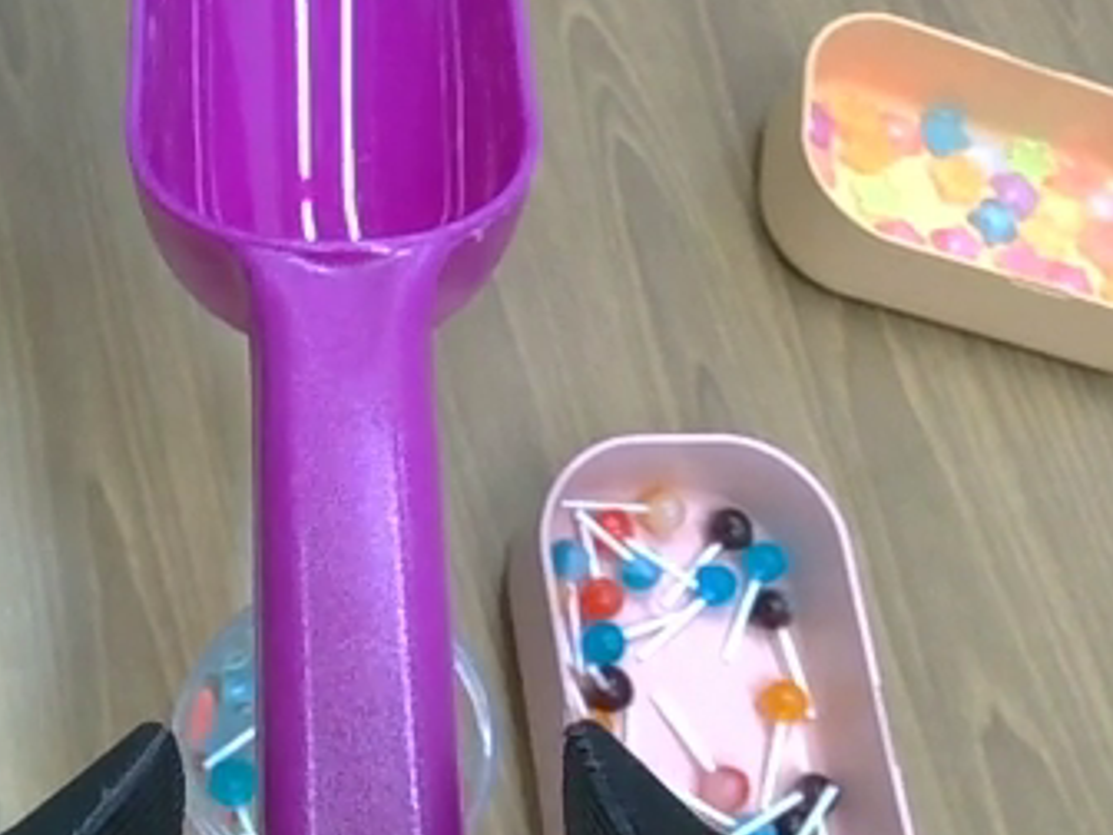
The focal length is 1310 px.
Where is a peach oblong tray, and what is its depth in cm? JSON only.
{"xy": [717, 670], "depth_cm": 42.2}
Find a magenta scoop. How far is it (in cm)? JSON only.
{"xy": [332, 91], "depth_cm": 21.4}
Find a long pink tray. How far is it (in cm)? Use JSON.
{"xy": [737, 472], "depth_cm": 41.8}
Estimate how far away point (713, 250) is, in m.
0.483
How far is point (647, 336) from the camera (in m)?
0.463
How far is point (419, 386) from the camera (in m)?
0.162
